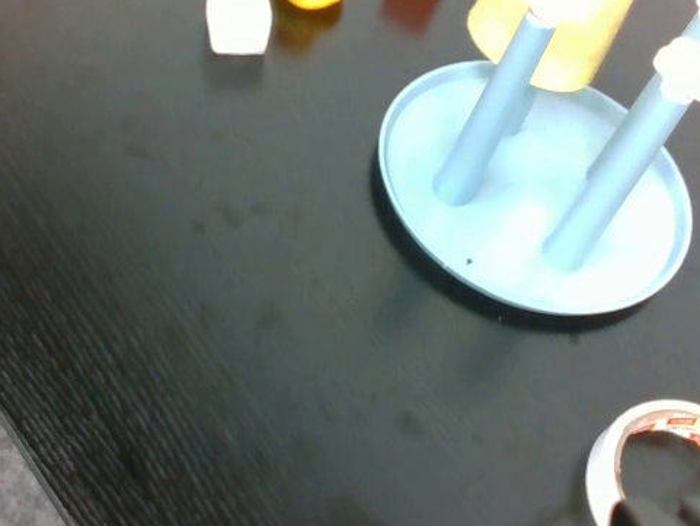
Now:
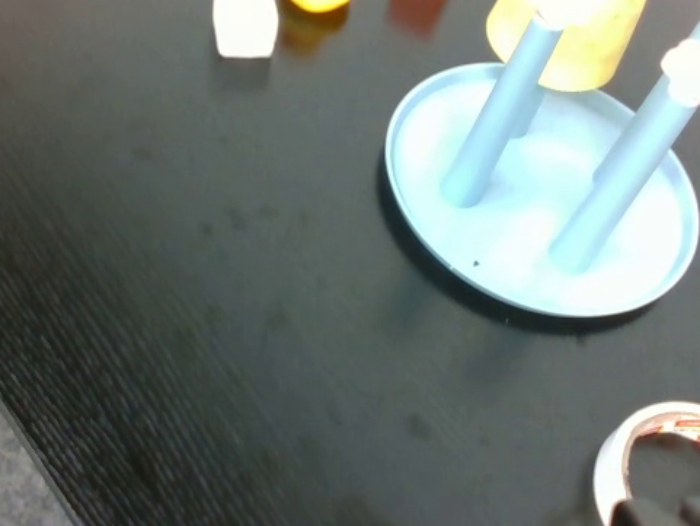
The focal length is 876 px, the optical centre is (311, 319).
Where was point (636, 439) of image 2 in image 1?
[628, 437]
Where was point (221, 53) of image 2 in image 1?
[215, 49]
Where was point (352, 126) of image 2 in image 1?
[346, 123]
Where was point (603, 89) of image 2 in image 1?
[594, 87]
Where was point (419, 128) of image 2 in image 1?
[413, 126]
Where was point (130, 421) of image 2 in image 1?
[122, 419]
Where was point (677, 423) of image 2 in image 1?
[669, 421]
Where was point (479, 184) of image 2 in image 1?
[472, 182]
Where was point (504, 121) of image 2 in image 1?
[497, 119]
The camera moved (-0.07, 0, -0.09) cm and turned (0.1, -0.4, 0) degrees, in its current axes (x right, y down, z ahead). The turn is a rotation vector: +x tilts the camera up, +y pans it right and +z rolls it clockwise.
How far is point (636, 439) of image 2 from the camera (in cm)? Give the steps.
In image 1: (628, 437)
Lens distortion: small
Without the rotation = (628, 437) rotated by (-0.1, 0.4, 0) degrees = (635, 439)
Shift in x = 635 - 636 = -1 px, too small to triangulate
Depth ≈ 43.8 cm
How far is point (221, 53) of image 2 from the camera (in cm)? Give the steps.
In image 1: (215, 49)
Lens distortion: small
Without the rotation = (215, 49) rotated by (-0.1, 0.4, 0) degrees = (221, 51)
Shift in y = 51 - 53 = -2 px, too small to triangulate
Depth ≈ 52.6 cm
